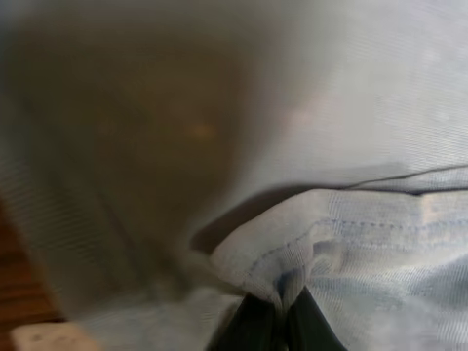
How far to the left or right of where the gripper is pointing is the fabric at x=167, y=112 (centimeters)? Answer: 2.8 cm to the left.
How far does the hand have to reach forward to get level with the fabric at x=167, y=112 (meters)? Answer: 0.009 m more.
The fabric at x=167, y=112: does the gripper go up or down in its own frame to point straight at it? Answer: Shift up.
